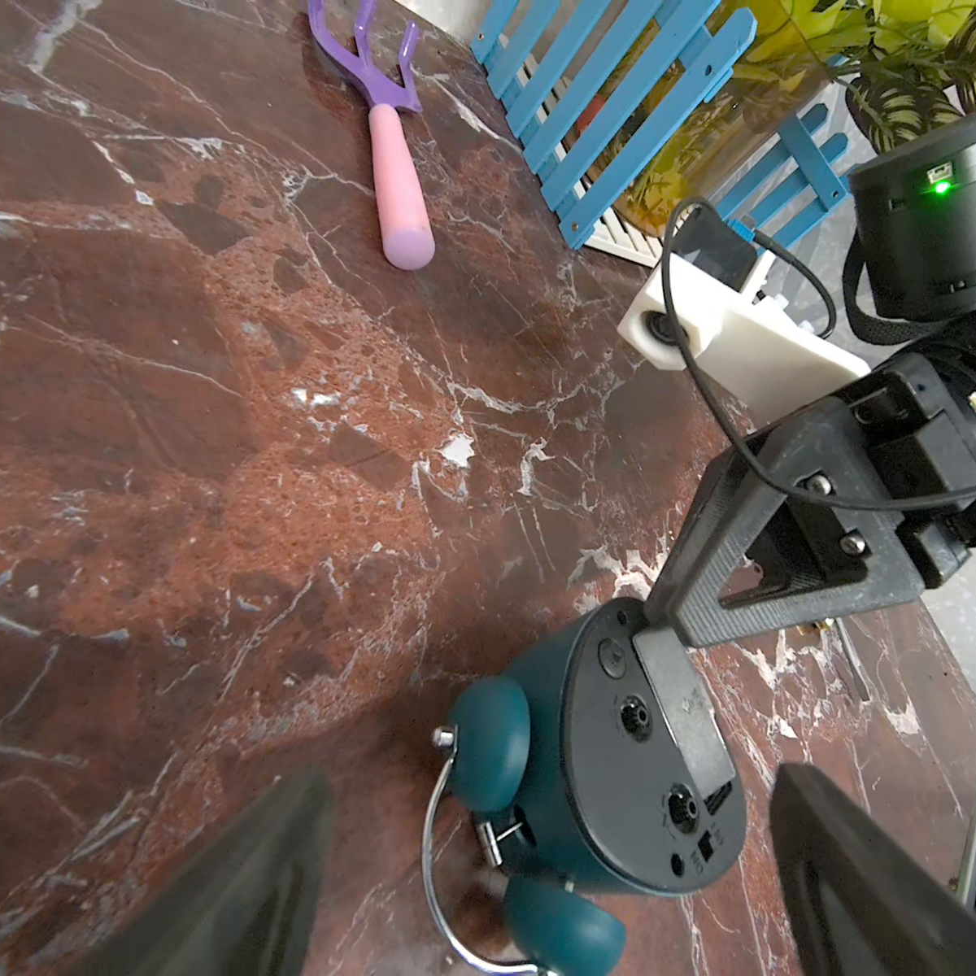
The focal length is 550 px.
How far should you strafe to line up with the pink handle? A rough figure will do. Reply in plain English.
Just about 7 centimetres to the left.

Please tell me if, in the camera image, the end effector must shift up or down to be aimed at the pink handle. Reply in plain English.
Go up to aim at the pink handle.

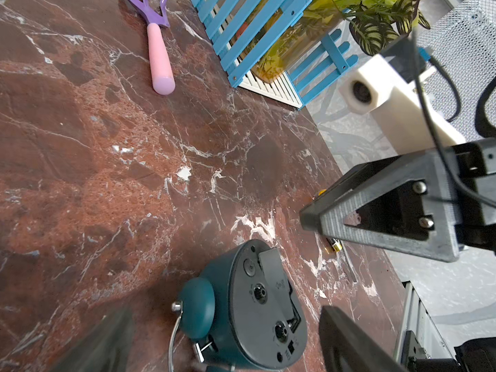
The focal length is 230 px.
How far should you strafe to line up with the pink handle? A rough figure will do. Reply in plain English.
Just about 7 centimetres to the left.

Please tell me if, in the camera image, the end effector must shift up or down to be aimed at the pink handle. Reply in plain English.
Go up to aim at the pink handle.

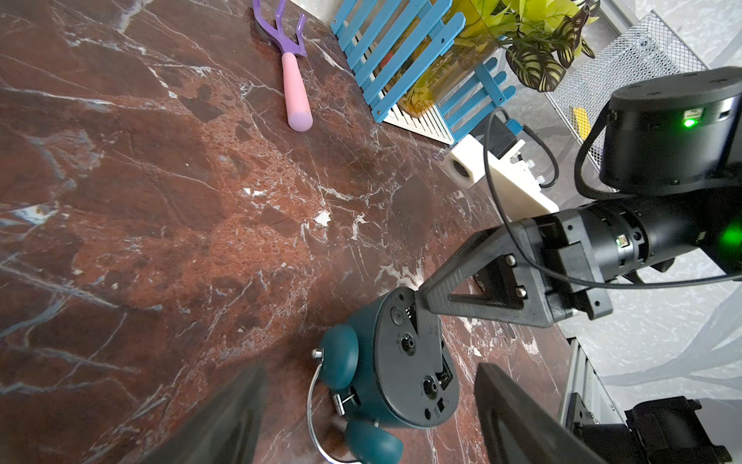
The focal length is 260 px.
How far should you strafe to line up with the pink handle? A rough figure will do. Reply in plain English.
Just about 7 centimetres to the left.

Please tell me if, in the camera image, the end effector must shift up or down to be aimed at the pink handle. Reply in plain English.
Go up to aim at the pink handle.

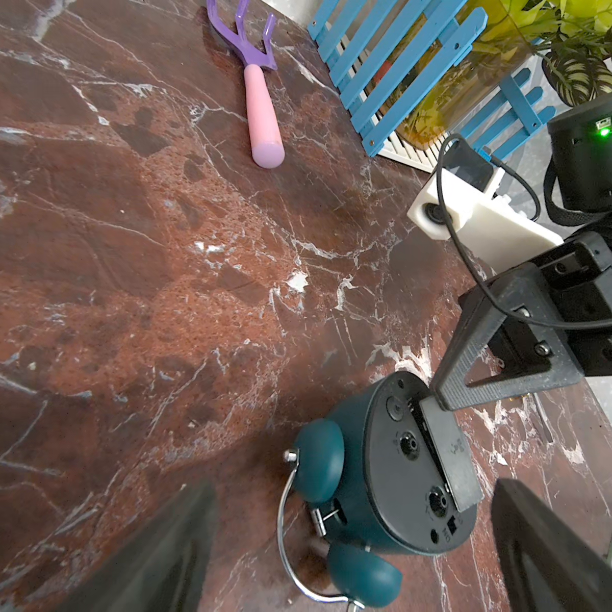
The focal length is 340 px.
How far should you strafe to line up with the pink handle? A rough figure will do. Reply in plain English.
Just about 7 centimetres to the left.

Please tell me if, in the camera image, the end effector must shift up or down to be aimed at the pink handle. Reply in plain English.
Go up to aim at the pink handle.

